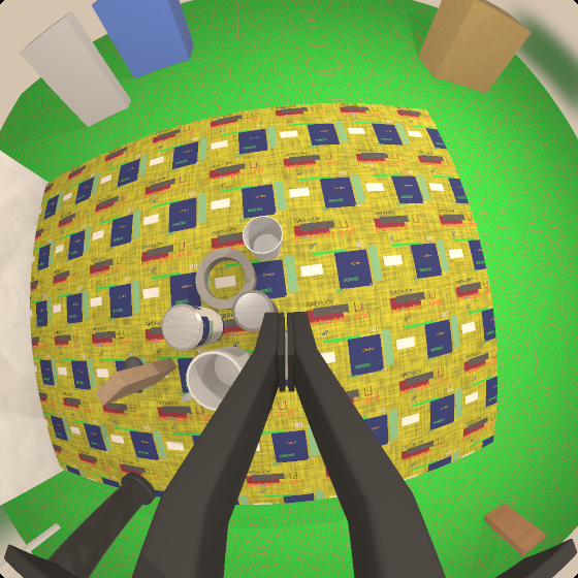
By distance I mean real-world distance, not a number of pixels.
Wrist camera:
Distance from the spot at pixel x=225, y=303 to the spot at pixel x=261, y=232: 14.3 centimeters
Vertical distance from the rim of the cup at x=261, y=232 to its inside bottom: 6.7 centimeters
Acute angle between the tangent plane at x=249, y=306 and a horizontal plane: 0°
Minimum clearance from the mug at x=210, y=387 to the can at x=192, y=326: 1.2 centimeters
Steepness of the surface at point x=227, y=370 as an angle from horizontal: 0°
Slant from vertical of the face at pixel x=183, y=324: 90°
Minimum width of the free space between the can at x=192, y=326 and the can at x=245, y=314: 4.7 centimeters
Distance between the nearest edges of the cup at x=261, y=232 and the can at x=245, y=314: 6.3 centimeters
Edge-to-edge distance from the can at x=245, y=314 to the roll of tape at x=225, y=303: 1.1 centimeters
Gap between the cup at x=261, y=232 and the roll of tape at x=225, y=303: 1.2 centimeters
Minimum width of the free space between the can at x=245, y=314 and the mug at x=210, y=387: 4.4 centimeters
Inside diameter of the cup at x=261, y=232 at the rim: 6.0 centimeters
